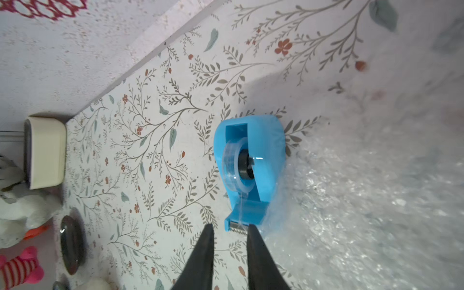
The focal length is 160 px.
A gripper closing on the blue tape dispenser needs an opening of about 51 mm.
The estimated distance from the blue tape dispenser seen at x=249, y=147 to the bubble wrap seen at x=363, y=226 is 104 mm.
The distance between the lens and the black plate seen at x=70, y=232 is 459 mm.
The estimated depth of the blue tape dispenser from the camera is 127 mm.
